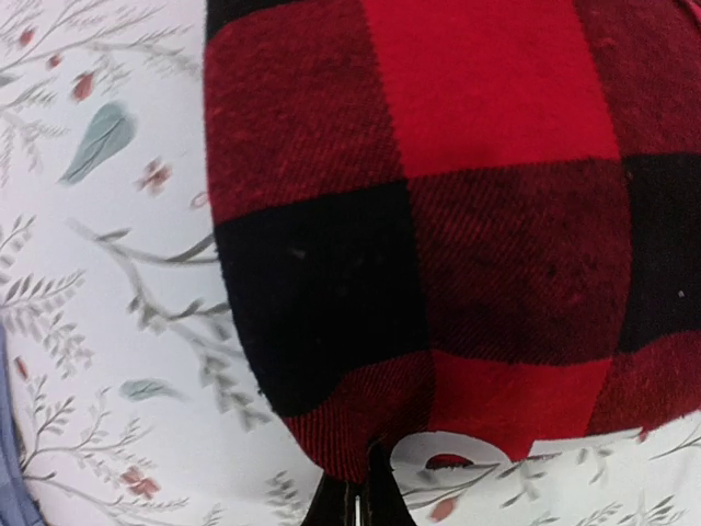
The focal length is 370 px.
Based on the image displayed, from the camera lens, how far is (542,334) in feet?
0.20

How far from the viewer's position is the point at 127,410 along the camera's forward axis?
0.321 feet

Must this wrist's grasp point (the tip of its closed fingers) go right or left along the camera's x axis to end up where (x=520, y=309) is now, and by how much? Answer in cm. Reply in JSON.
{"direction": "right", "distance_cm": 2.7}

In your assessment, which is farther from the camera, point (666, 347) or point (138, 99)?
point (138, 99)

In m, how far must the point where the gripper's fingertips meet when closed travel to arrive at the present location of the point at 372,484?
0.03

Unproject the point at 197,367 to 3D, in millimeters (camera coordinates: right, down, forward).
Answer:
(-44, 30, 97)

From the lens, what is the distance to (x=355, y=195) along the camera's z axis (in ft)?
0.18

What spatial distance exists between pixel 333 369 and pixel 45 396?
118 mm

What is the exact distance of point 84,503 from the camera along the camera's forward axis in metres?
0.10

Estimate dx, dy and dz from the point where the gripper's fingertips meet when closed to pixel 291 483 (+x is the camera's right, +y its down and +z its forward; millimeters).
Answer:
(-20, 15, 4)

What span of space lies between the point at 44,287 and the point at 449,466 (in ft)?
0.47

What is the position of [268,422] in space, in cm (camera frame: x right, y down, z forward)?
(-2.4, 4.6, 9.7)

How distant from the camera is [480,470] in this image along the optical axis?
0.10 meters

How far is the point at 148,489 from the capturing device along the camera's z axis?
0.10 meters

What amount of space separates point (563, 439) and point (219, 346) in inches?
3.69

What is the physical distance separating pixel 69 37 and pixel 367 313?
5.73 inches

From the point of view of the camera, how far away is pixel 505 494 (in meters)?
0.10

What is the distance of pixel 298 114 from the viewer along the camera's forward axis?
0.05 metres

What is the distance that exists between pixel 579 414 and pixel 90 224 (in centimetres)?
14.3

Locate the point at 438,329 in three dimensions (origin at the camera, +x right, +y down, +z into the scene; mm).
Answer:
(15, 12, 63)

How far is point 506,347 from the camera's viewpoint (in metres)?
0.06

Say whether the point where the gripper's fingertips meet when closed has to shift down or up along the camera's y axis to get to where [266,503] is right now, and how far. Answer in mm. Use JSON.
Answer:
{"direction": "down", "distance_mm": 24}

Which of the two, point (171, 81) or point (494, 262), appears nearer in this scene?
point (494, 262)

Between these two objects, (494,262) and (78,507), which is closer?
(494,262)

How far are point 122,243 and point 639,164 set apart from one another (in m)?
0.13
